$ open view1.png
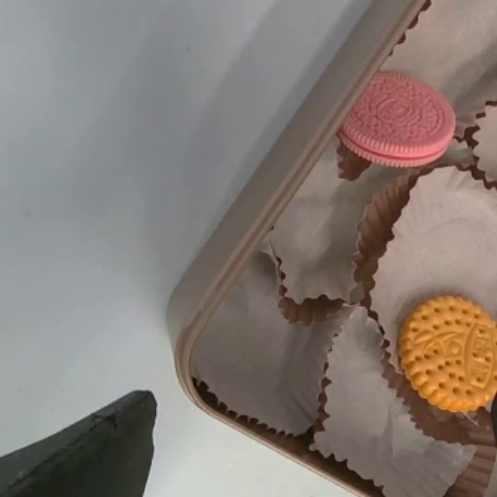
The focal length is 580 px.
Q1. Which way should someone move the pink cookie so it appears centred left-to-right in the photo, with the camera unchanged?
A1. left

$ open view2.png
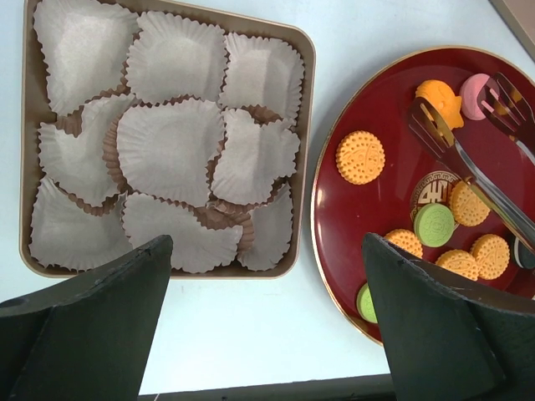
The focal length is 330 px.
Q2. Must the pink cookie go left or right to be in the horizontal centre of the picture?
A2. left

